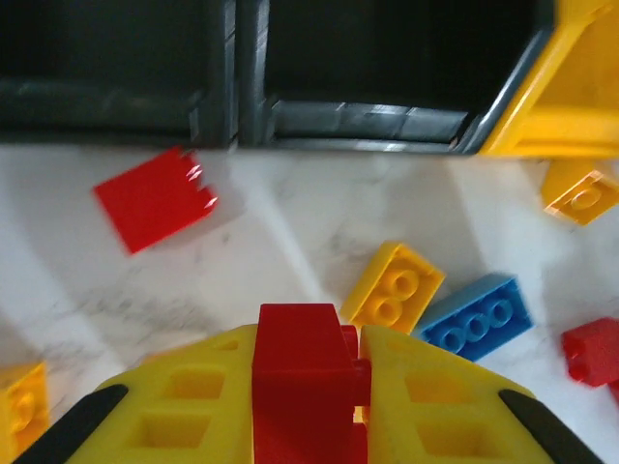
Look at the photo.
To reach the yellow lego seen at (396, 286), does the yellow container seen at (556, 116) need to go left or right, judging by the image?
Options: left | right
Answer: left
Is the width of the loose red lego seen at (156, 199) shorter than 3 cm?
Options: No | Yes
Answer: No
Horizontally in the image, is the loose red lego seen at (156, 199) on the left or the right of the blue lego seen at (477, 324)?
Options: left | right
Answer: left
